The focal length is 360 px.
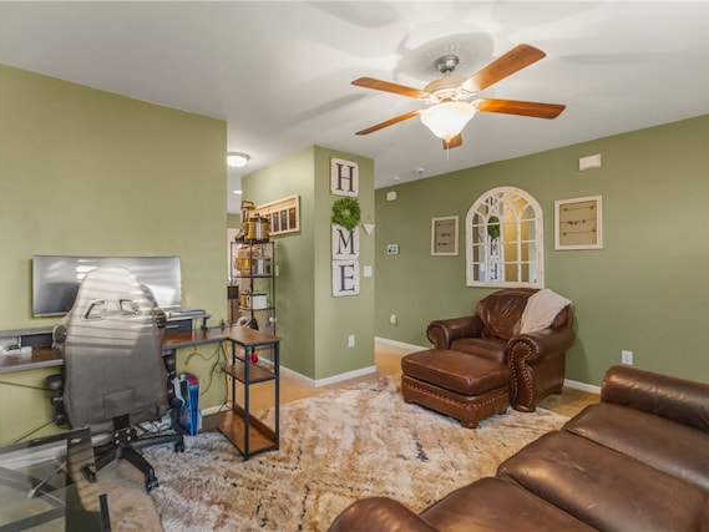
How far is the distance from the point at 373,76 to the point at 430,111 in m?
0.62

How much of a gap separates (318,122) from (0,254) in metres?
2.41

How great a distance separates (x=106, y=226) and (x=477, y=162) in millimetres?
3871

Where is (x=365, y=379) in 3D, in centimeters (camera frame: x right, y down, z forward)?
(11, 123, 387)

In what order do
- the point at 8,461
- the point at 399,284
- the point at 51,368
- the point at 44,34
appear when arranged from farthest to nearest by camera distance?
the point at 399,284, the point at 51,368, the point at 44,34, the point at 8,461

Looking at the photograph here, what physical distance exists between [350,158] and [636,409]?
3204 mm

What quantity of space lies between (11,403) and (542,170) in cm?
492

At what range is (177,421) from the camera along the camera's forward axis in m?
2.53

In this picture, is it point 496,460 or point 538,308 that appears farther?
point 538,308

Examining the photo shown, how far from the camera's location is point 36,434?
220 cm

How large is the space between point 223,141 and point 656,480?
332cm

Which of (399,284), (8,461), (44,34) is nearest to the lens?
(8,461)

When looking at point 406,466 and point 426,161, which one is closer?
point 406,466

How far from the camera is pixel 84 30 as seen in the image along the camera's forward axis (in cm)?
182

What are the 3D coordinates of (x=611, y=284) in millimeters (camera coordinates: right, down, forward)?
(2467, 179, 3537)

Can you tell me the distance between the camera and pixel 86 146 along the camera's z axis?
2.39 metres

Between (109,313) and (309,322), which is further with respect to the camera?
(309,322)

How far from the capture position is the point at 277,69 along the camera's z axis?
2.23 metres

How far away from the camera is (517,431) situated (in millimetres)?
2672

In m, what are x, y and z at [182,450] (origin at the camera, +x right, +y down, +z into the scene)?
(-1.14, 1.21, 2.30)

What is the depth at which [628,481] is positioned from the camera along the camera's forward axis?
1.30 meters

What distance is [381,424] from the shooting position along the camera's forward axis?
9.07 ft

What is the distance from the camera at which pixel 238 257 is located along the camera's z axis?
4203mm
